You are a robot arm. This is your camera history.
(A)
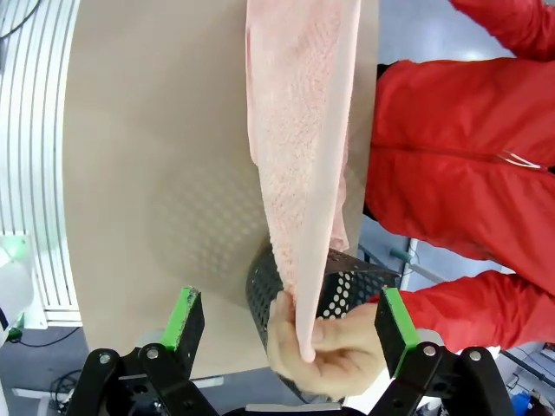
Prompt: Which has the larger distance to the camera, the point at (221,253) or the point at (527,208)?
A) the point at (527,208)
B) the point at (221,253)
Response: B

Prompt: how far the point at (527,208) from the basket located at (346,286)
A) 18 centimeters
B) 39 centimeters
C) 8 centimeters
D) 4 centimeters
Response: B

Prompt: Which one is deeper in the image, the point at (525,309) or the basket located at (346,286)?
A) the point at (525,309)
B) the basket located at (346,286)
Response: B

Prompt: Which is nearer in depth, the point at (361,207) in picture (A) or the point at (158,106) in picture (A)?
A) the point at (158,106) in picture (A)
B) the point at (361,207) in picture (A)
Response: A

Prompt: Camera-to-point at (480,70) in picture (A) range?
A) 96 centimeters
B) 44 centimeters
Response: B

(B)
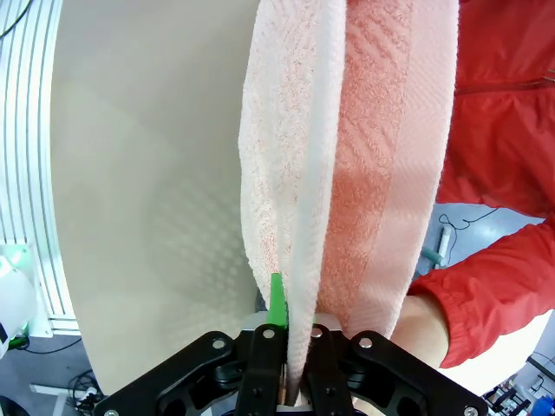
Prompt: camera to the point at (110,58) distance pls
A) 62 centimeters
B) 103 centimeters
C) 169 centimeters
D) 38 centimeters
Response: D

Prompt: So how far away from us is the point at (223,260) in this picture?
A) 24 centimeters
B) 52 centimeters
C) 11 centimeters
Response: B

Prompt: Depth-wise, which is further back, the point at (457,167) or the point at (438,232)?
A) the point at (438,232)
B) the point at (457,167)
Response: A

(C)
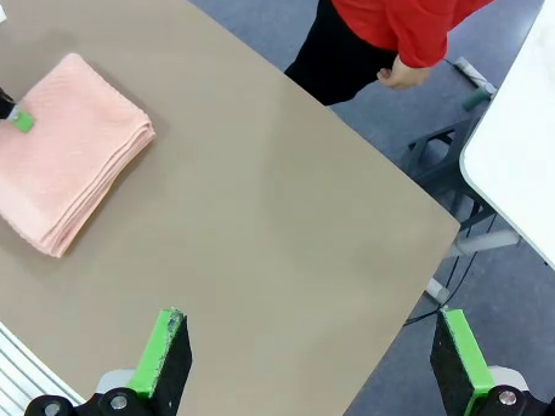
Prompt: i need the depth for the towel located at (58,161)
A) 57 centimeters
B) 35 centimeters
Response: A

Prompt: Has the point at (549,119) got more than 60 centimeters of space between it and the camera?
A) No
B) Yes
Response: B

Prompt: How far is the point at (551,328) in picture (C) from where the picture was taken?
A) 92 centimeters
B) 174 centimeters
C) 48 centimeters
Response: B

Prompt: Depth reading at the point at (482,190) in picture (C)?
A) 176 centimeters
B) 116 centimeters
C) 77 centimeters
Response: C

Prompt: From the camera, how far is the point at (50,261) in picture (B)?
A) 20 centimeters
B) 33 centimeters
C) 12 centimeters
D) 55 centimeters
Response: D

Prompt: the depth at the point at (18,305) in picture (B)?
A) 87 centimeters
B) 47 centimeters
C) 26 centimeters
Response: B

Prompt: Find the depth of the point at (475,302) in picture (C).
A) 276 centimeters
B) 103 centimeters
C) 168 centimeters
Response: C

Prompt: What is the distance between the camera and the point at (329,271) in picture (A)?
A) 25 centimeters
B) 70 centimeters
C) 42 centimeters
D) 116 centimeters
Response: C

